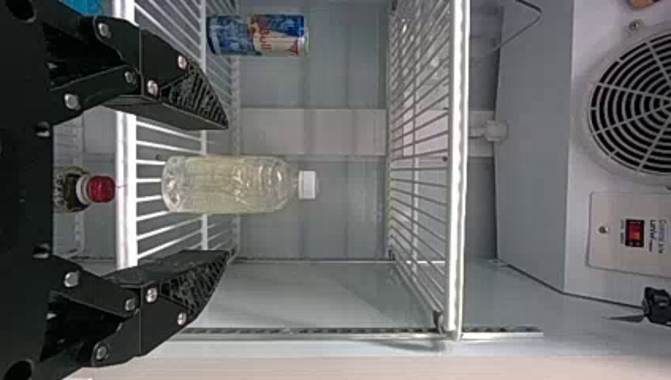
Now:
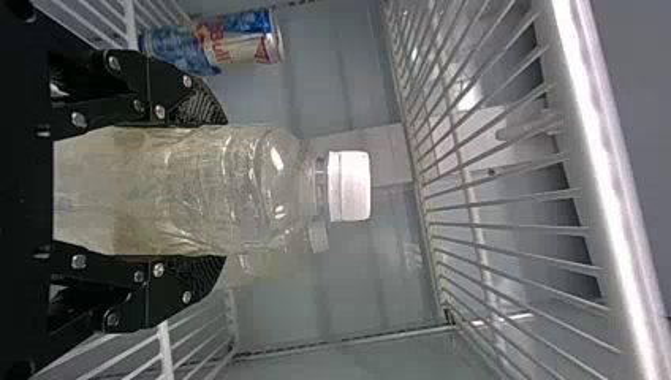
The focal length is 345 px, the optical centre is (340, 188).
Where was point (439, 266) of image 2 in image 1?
[391, 220]
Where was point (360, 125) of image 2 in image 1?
[354, 105]
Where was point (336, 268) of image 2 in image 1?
[318, 209]
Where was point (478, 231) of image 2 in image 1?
[415, 199]
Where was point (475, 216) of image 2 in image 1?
[415, 189]
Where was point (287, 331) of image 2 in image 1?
[275, 248]
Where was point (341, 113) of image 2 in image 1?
[341, 93]
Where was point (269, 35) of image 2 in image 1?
[302, 38]
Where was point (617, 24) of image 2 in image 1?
[542, 76]
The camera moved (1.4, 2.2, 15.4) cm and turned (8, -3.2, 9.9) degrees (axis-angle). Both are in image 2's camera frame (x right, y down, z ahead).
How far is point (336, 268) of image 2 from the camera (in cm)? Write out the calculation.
Same point in image 1: (318, 209)
Lens distortion: small
Corrected for the turn = (318, 209) rotated by (-8, 3.2, -9.9) degrees = (345, 260)
Shift in x = 345 - 336 = 9 px, too small to triangulate
Depth by eye: about 47.0 cm
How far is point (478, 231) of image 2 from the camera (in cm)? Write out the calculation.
Same point in image 1: (415, 199)
Lens distortion: small
Corrected for the turn = (415, 199) rotated by (-8, 3.2, -9.9) degrees = (441, 233)
Shift in x = 441 - 478 = -37 px
Pixels from centre = 441 - 340 = 101 px
Depth = (focal length * move right - pixels from centre * move ahead) / shift = (345 * 1.4 - 101 * 15.4) / (-37) = (483 - 1555.4) / (-37) = -1072.4 / (-37) = 29.0 cm
